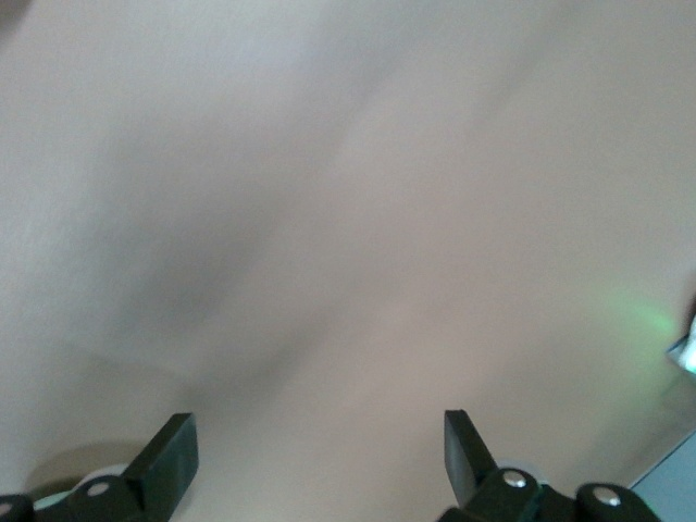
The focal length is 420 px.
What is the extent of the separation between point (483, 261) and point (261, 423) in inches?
9.58

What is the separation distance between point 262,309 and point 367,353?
0.105 m

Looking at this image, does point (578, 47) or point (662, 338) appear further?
point (662, 338)

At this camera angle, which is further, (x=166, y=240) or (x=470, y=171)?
(x=470, y=171)

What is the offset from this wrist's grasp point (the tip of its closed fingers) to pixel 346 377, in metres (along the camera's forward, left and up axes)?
(0.216, -0.007, -0.044)

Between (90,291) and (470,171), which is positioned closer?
(90,291)

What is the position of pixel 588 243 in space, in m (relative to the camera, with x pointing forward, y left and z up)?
(0.386, -0.220, 0.018)

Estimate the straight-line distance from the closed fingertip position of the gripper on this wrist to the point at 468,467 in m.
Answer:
0.064

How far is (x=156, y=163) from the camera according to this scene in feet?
0.864

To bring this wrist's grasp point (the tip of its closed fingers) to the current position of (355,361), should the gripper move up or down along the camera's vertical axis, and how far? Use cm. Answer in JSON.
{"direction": "down", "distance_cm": 2.8}

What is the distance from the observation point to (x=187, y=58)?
243 millimetres

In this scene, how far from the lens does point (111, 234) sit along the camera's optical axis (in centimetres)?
27.5

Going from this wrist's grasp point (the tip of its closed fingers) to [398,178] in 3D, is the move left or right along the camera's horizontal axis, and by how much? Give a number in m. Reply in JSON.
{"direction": "right", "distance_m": 0.046}

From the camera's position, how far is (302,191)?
11.67 inches

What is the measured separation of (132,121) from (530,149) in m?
0.282

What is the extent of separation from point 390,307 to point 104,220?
22.2 centimetres

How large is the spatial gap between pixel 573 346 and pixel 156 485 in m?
0.437

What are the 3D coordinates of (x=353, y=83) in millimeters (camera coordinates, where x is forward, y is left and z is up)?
(273, -2, 117)

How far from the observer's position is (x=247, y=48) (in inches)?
9.80

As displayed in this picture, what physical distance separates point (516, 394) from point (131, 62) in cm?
45.1

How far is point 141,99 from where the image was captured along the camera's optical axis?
0.246 metres

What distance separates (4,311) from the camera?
0.279 meters

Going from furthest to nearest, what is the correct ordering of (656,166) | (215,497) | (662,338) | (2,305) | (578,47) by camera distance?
(662,338), (215,497), (656,166), (578,47), (2,305)

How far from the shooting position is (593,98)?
322 millimetres

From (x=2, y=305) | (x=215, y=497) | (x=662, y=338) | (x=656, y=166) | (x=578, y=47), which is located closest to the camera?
(x=2, y=305)

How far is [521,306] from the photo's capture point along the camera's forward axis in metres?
0.398

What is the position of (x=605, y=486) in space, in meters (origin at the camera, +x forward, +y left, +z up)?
(0.098, -0.060, -0.053)
